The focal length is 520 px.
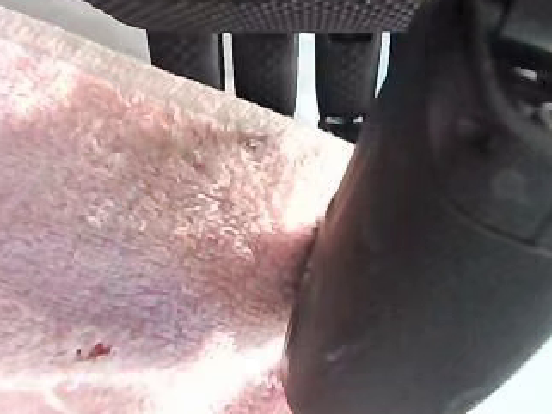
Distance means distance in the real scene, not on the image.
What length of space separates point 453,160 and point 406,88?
0.011m

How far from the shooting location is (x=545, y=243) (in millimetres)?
50

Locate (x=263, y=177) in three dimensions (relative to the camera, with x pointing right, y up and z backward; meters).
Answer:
(-0.002, 0.006, -0.099)

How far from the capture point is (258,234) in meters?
0.097

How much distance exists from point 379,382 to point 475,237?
0.030 meters

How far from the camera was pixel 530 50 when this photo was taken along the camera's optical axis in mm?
51

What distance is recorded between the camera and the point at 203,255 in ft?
0.317

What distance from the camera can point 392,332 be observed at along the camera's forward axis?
0.067 metres

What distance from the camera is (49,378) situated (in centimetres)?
11.0

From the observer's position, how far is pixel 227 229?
9.6 centimetres

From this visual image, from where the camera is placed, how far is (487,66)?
0.048 meters

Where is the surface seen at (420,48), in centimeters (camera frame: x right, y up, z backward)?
(1.6, 1.8, -5.6)

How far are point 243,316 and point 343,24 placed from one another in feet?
0.185

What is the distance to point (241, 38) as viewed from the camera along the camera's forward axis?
0.100 metres

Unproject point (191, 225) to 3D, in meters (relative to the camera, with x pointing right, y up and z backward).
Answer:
(-0.015, -0.003, -0.096)

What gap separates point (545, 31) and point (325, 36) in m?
0.060

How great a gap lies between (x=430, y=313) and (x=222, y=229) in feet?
0.148
